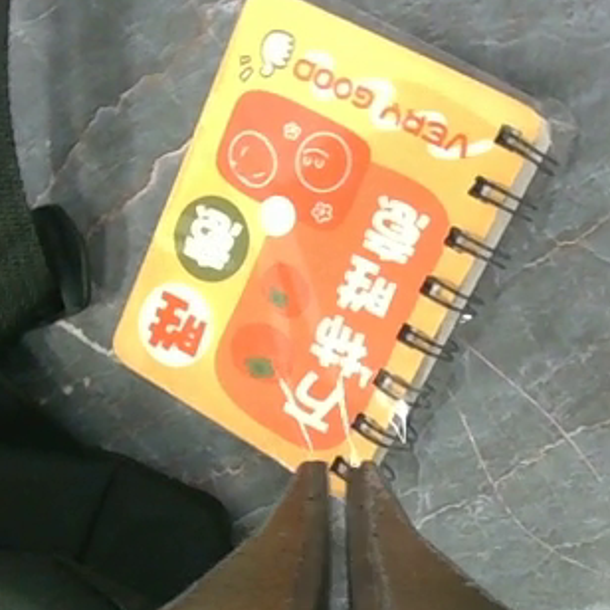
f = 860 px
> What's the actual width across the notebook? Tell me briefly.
The notebook: about 8.1 centimetres.
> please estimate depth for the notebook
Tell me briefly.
20.3 centimetres.
